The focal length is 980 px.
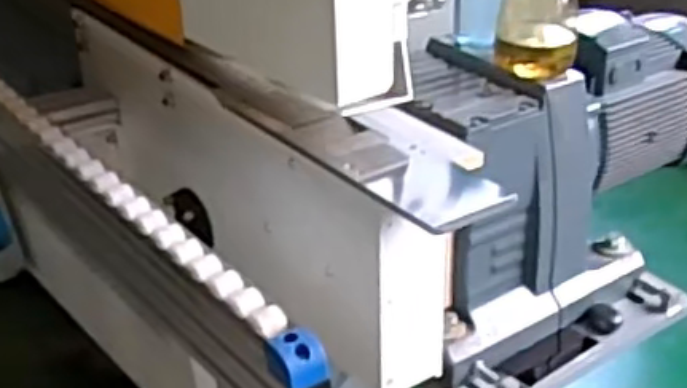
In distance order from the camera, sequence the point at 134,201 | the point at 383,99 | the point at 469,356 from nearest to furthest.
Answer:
the point at 134,201 → the point at 383,99 → the point at 469,356

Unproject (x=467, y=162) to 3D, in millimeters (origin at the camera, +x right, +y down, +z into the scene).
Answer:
(153, -39, 1202)

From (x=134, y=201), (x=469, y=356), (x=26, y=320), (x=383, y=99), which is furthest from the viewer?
(x=26, y=320)

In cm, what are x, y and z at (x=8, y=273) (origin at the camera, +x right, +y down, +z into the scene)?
(-72.2, 17.8, 229.1)

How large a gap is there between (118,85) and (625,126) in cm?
80.7

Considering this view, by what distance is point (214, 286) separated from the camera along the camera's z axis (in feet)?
3.15

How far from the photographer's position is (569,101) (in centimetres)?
134.9

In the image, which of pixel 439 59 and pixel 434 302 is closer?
pixel 434 302

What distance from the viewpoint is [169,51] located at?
4.860 feet

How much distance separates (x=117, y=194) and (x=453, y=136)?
15.67 inches

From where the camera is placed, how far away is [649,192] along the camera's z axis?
8.344ft

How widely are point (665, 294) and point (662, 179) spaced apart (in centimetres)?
117.6

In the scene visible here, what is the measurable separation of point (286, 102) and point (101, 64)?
48.5 centimetres

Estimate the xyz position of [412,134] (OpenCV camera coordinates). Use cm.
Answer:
(8.8, -7.4, 124.2)

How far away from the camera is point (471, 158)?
120.2 cm

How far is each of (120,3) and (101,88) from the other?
40.4 centimetres

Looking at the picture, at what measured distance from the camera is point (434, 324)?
48.76 inches

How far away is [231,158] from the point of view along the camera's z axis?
1407 mm

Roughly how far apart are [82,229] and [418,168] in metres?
0.41

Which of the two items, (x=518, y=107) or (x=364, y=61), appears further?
(x=518, y=107)

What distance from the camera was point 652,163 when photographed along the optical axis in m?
1.52

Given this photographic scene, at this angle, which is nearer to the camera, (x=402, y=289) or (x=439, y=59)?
(x=402, y=289)

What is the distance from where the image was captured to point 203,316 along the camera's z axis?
3.247 feet
